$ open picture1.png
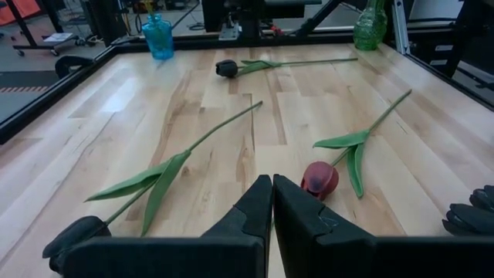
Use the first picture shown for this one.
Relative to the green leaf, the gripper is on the left.
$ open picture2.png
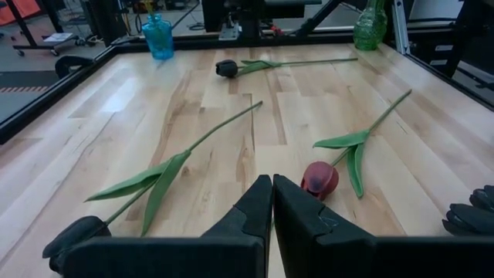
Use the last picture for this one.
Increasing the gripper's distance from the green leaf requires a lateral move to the left.
